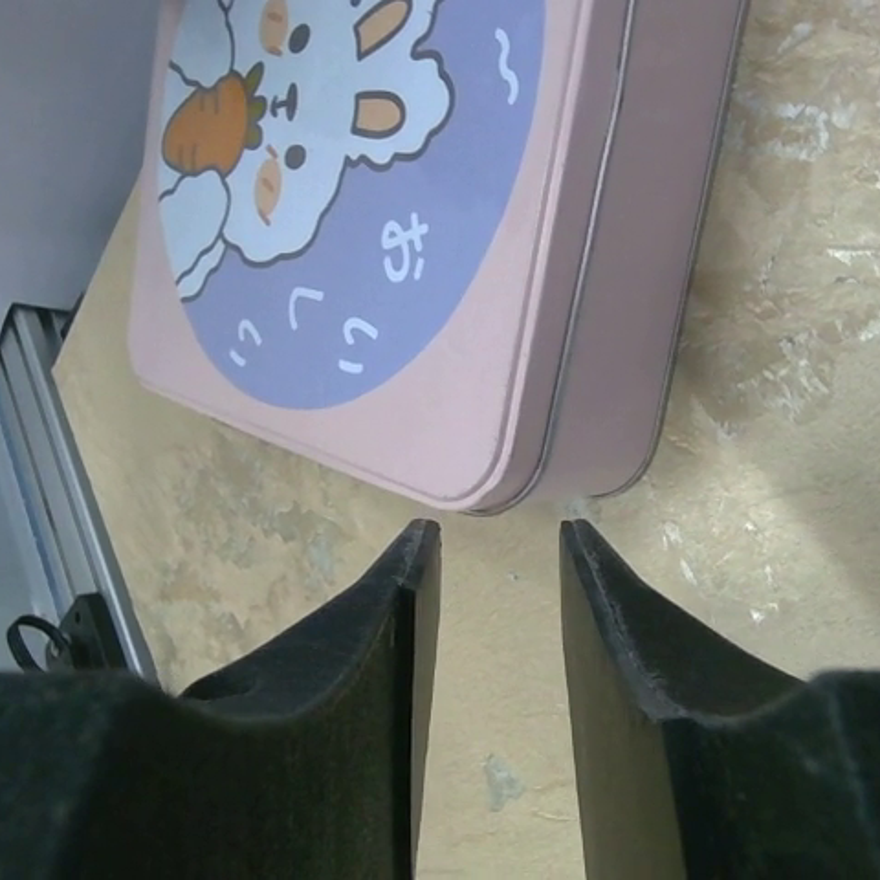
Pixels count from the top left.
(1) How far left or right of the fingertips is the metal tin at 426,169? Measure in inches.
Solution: 0.7 in left
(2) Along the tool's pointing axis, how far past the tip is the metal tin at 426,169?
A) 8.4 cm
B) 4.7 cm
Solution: A)
